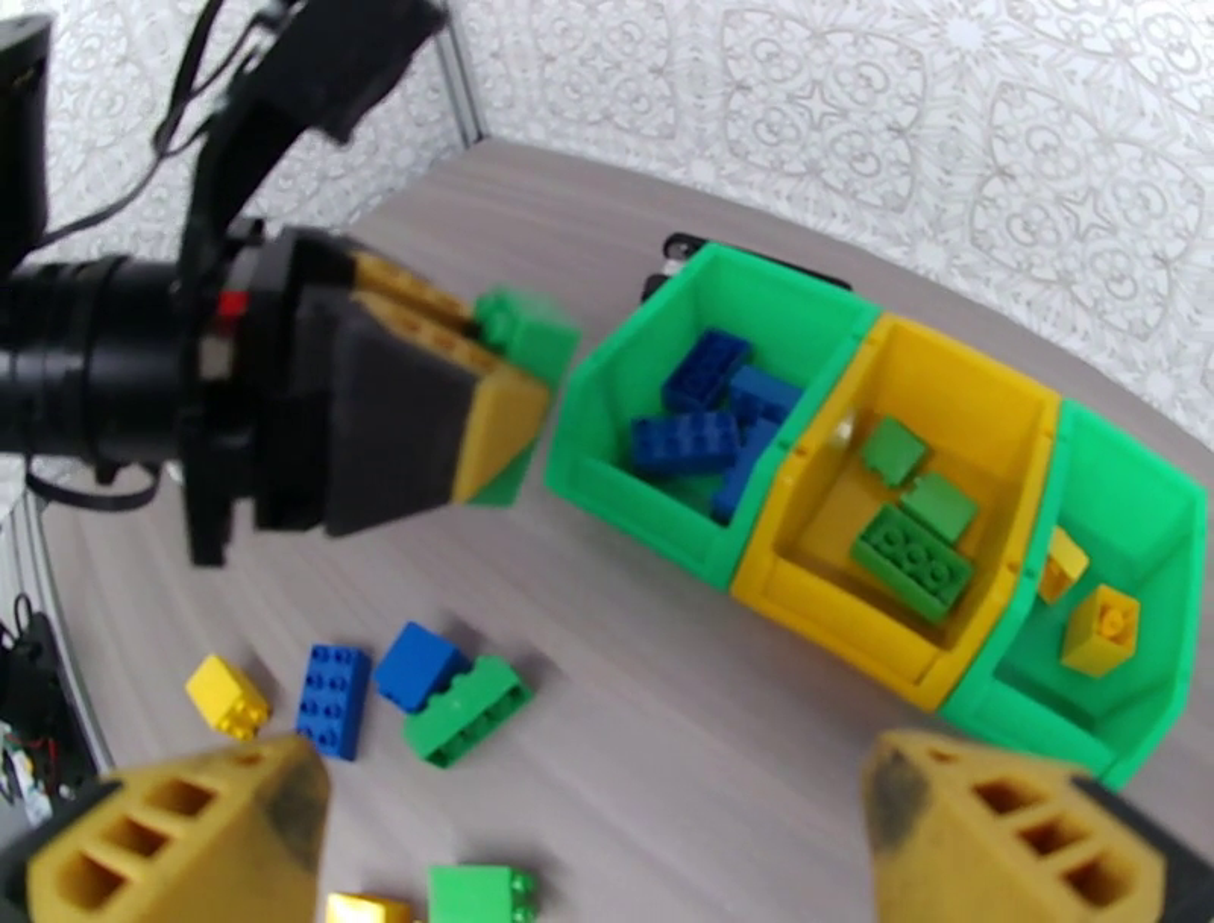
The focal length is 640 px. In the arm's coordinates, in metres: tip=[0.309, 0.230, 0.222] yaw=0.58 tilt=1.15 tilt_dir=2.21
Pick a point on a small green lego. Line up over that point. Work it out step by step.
Small green lego: pixel (934, 501)
Where the gripper would land: (674, 847)
Error right in the picture: about 0.160 m
Error up in the picture: about 0.164 m
Picture right, in the arm's axes = (cos(yaw), sin(yaw)) = (cos(0.58), sin(0.58)) = (0.836, 0.548)
Picture up, in the arm's axes = (-sin(yaw), cos(yaw)) = (-0.548, 0.836)
Move = error right * picture right + error up * picture up = 0.160 * (0.836, 0.548) + 0.164 * (-0.548, 0.836) = (0.044, 0.225) m
Target = tip + move = (0.309, 0.230) + (0.044, 0.225) = (0.353, 0.455) m
Length of the move = sqrt(0.044^2 + 0.225^2) = 0.229 m
Lined up before the move (within 0.02 m)? 0.229 >= 0.02, so no
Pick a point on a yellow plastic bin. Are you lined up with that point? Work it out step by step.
Yellow plastic bin: pixel (988, 421)
Where the gripper would land: (674, 847)
Error right in the picture: about 0.204 m
Error up in the picture: about 0.199 m
Picture right, in the arm's axes = (cos(yaw), sin(yaw)) = (cos(0.58), sin(0.58)) = (0.836, 0.548)
Picture up, in the arm's axes = (-sin(yaw), cos(yaw)) = (-0.548, 0.836)
Move = error right * picture right + error up * picture up = 0.204 * (0.836, 0.548) + 0.199 * (-0.548, 0.836) = (0.061, 0.278) m
Target = tip + move = (0.309, 0.230) + (0.061, 0.278) = (0.370, 0.508) m
Length of the move = sqrt(0.061^2 + 0.278^2) = 0.285 m
Lined up (within 0.02 m)? 0.285 >= 0.02, so no
